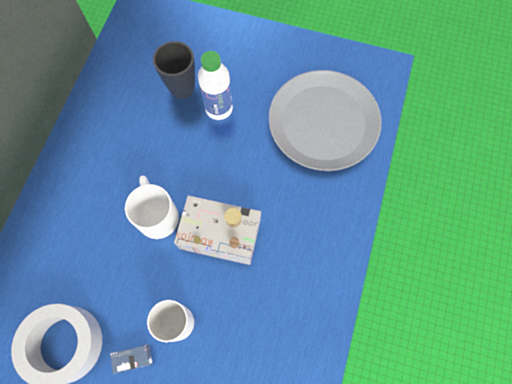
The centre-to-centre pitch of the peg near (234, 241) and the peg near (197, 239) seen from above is 5.8 cm.
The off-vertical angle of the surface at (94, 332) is 1°.
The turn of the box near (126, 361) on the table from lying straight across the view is 13°.
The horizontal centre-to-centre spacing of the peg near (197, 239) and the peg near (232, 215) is 6.5 cm.
